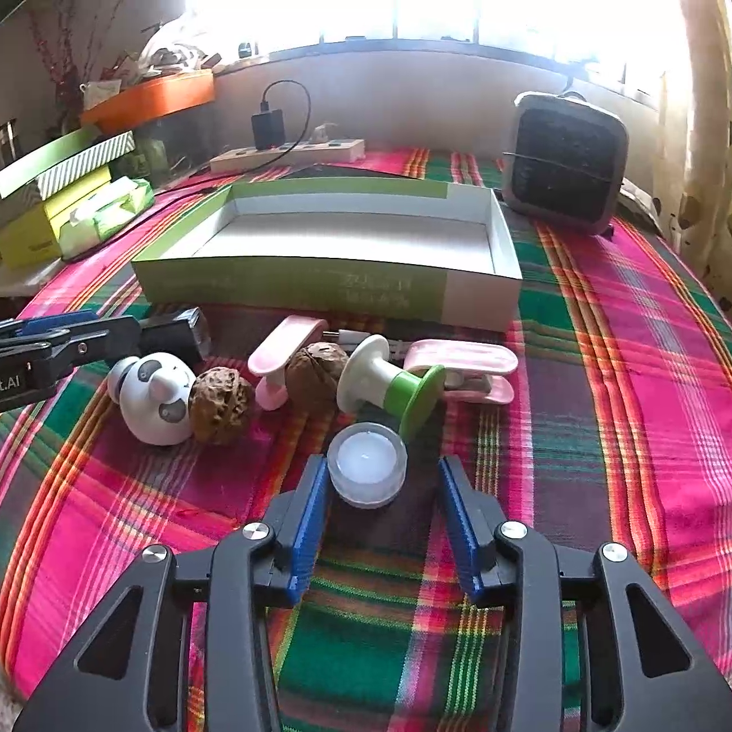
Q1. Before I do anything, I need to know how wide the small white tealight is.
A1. 2.6 centimetres

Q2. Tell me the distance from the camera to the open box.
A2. 17.8 centimetres

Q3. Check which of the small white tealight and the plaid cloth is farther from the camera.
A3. The plaid cloth

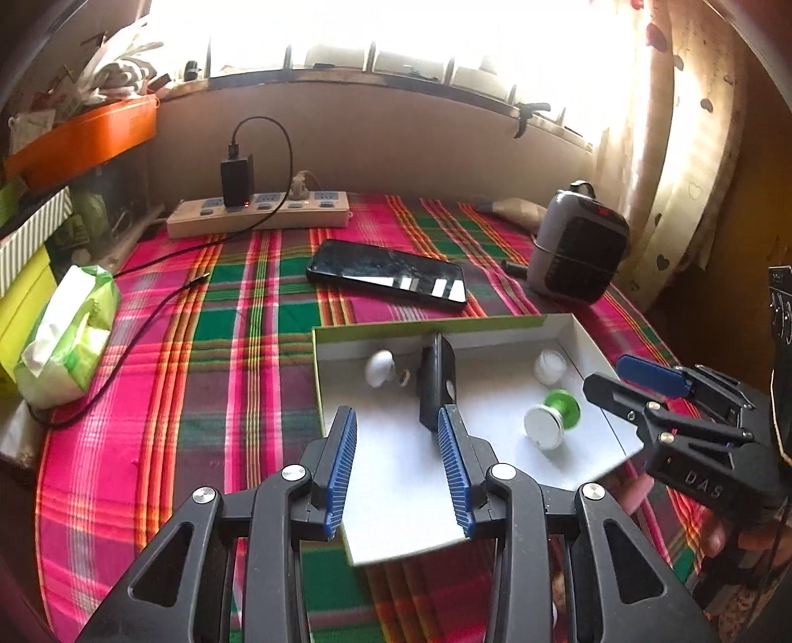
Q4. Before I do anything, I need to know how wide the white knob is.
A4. 2.3 centimetres

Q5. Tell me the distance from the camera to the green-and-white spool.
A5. 17.5 centimetres

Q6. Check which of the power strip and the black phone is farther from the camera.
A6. The power strip

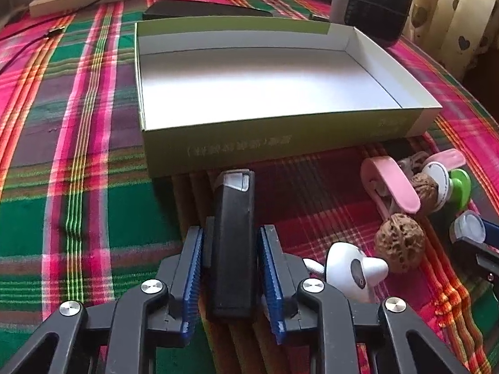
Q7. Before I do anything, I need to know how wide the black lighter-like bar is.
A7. 1.7 centimetres

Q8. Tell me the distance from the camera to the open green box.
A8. 14.6 centimetres

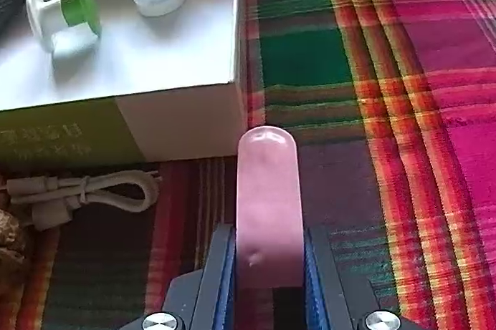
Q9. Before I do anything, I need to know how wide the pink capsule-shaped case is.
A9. 1.8 centimetres

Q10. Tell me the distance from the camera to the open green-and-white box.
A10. 13.9 centimetres

